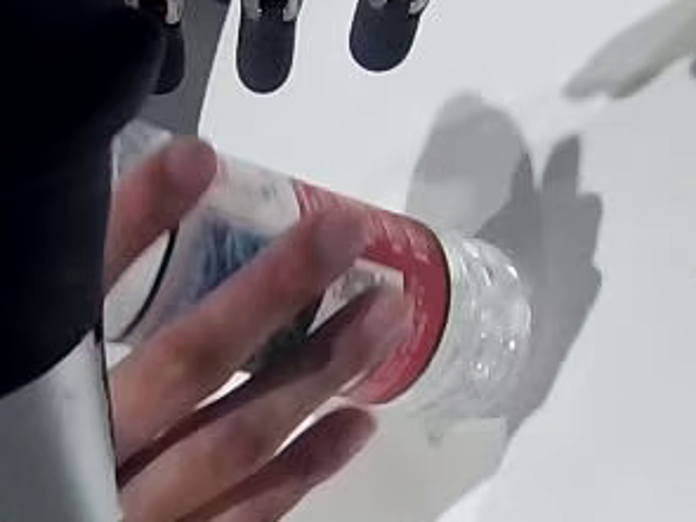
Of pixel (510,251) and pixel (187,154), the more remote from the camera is pixel (510,251).
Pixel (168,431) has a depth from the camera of 172 mm.
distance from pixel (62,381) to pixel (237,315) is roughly 101 mm
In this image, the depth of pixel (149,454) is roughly 171 mm.
